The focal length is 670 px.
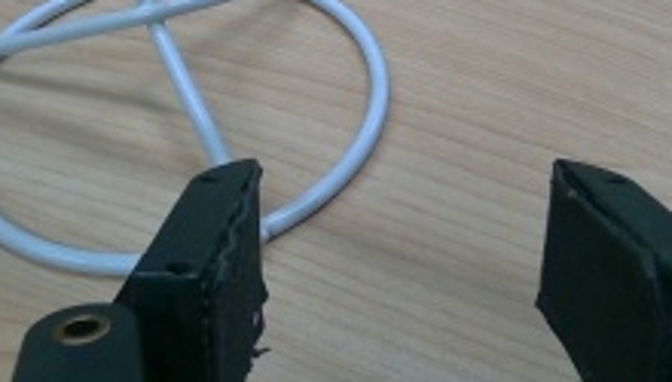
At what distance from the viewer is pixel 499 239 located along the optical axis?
175 millimetres

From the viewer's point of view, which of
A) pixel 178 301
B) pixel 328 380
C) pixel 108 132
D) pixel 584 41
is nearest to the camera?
pixel 178 301

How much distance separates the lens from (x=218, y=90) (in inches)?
8.41

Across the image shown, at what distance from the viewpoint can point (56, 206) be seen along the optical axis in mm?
185

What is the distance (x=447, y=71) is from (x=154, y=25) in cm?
9.3

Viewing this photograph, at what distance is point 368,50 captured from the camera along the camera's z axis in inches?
8.56

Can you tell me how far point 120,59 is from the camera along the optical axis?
22.3cm

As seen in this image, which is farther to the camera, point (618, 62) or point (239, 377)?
point (618, 62)

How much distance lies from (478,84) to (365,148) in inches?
1.94

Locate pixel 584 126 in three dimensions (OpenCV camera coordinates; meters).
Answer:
(0.076, -0.020, 0.201)

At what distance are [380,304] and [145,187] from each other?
0.245 feet

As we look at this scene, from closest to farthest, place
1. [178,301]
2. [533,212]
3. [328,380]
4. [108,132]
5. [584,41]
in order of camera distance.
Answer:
[178,301], [328,380], [533,212], [108,132], [584,41]

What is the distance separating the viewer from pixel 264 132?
201 mm

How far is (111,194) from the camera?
18.7 centimetres

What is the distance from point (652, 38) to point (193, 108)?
6.25 inches

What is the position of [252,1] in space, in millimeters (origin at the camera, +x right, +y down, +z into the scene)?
(-31, -70, 243)

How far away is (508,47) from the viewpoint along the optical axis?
0.225 metres

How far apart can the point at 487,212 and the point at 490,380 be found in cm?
4.8

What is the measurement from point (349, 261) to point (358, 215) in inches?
0.59

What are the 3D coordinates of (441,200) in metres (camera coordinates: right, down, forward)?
(0.029, 0.002, 0.184)

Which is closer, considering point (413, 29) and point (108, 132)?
point (108, 132)

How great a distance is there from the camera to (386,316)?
162 mm

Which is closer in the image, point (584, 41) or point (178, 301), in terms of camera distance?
point (178, 301)
